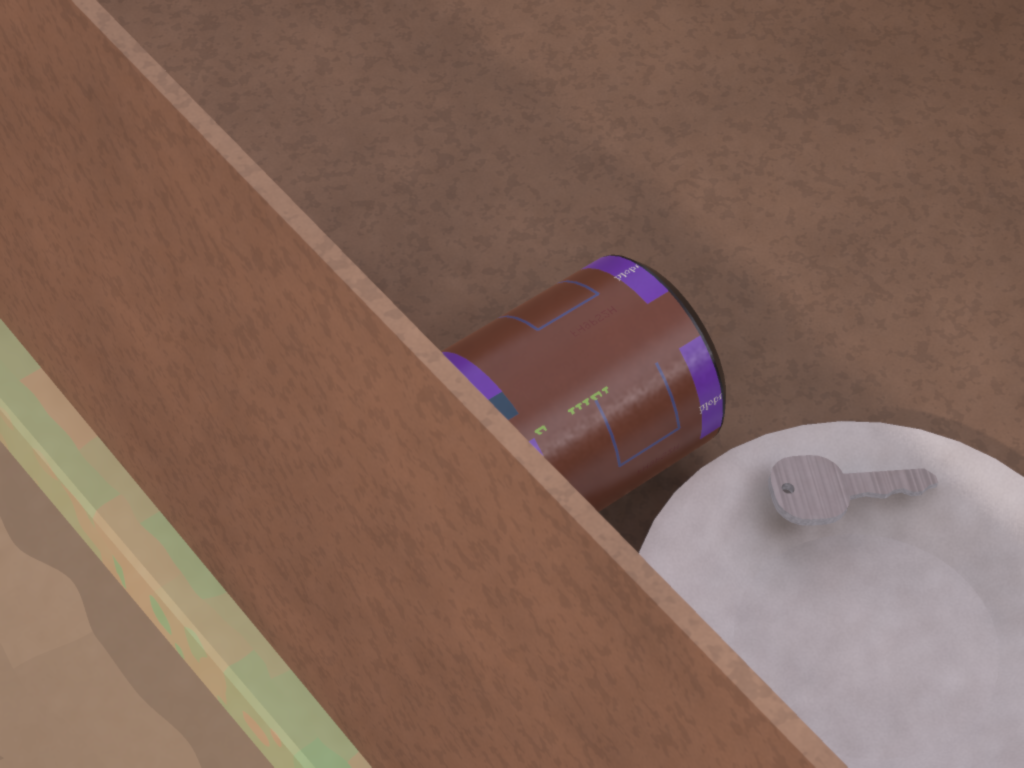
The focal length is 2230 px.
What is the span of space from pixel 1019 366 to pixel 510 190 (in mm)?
186

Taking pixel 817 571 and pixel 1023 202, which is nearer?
pixel 817 571

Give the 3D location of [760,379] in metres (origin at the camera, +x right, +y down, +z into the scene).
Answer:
(0.081, -0.001, 0.727)

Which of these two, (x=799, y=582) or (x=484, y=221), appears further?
(x=484, y=221)

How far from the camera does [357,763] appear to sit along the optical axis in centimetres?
64.2

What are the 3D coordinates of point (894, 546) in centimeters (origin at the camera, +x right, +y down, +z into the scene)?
(11.7, 5.0, 68.1)

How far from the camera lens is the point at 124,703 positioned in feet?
5.235

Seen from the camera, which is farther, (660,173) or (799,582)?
(660,173)

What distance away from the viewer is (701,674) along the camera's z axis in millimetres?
414

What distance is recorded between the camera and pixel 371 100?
0.810 metres

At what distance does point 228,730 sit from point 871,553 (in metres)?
0.974

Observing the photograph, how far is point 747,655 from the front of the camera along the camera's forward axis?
0.656 meters

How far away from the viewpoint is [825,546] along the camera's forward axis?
681mm

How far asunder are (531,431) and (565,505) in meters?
0.210

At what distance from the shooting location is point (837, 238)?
2.515 feet

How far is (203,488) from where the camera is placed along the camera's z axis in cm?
64.2

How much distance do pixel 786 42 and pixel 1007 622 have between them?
0.264 meters
